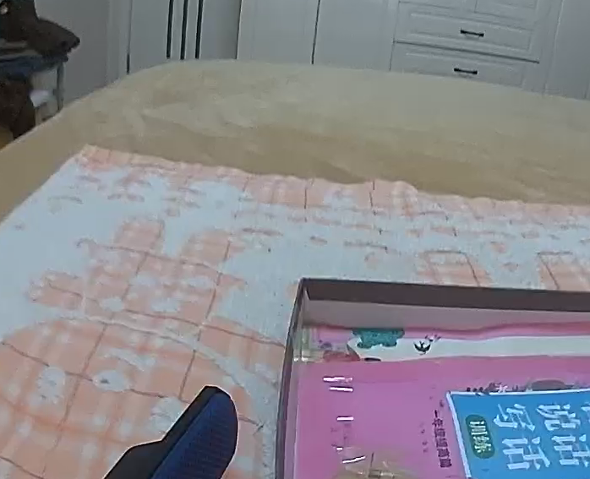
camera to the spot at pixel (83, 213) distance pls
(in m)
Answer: 0.528 metres.
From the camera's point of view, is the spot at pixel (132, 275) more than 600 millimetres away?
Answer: Nope.
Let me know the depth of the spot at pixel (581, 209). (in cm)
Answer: 61.4 centimetres.
